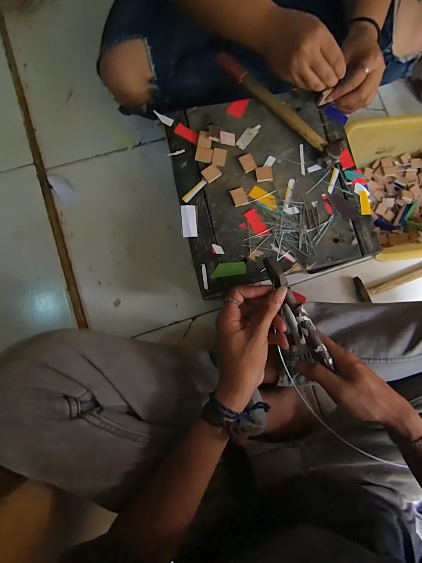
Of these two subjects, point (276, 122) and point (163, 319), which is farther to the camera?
point (163, 319)

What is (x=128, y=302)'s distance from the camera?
0.59 metres

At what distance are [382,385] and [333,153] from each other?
32.1 cm

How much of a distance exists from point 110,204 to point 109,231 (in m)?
0.06

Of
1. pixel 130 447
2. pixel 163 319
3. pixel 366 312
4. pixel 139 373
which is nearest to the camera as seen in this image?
pixel 130 447

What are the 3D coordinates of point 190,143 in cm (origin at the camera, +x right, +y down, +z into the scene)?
(-2.9, -20.3, 40.9)

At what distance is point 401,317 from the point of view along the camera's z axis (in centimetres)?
43.9

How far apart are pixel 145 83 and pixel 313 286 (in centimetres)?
49.1

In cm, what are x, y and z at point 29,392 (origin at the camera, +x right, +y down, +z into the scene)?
(-17.0, 10.3, 28.0)

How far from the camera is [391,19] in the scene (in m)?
0.44

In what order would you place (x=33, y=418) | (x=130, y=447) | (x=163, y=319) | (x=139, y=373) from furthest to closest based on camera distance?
(x=163, y=319), (x=139, y=373), (x=130, y=447), (x=33, y=418)

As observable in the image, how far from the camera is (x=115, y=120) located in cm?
62.0

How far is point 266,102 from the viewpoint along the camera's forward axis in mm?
414

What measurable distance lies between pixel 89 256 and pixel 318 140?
1.554ft

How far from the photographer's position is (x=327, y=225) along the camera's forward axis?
40.6 cm

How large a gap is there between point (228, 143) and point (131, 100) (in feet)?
0.64

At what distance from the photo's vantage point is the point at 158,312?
59.3 cm

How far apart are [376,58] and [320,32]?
0.387ft

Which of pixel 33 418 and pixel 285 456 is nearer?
pixel 33 418

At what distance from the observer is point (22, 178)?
57.9 centimetres

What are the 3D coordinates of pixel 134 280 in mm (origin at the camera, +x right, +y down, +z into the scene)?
(-158, -4, 597)

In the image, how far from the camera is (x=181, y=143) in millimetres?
410
